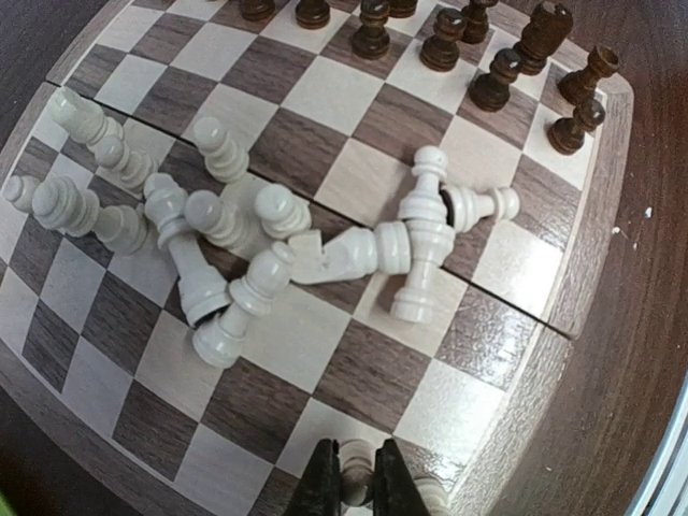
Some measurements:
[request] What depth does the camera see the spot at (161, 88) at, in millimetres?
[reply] I'd say 128 mm.
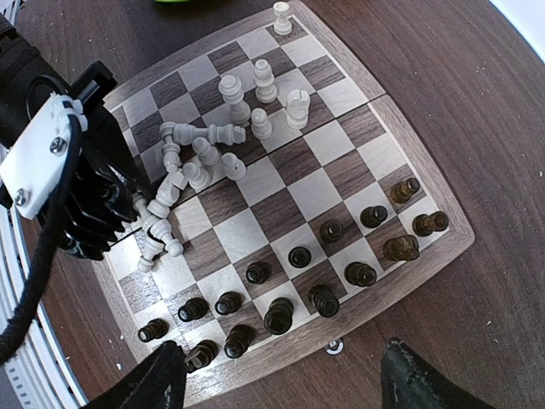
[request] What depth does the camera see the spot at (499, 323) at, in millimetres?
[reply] I'd say 201 mm.
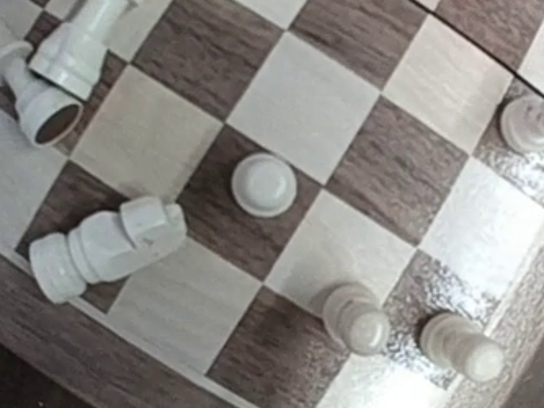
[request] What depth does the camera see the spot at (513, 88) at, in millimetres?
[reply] I'd say 146 mm.
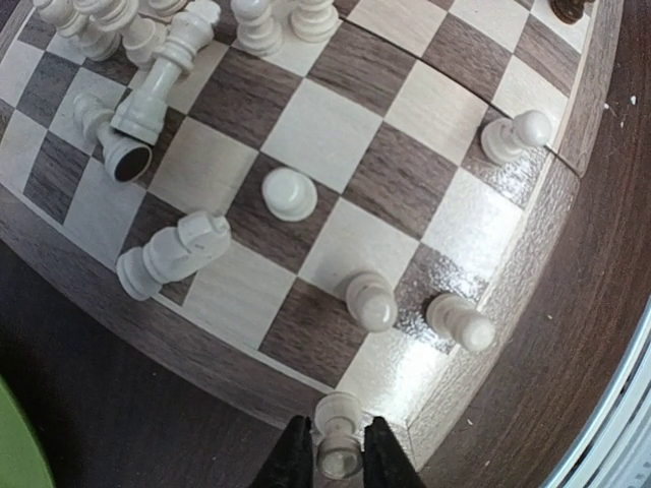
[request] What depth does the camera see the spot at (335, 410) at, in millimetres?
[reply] I'd say 111 mm.
